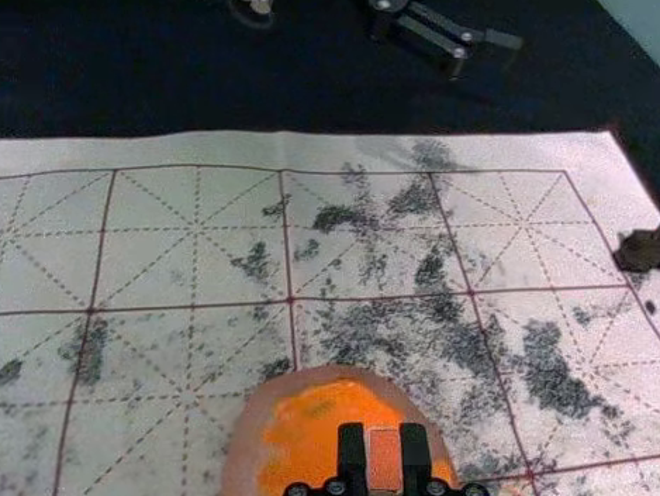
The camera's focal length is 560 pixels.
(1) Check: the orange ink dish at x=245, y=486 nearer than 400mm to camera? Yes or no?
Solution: Yes
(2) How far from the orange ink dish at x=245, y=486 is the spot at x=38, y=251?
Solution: 173mm
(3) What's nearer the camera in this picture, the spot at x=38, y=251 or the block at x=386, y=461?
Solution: The block at x=386, y=461
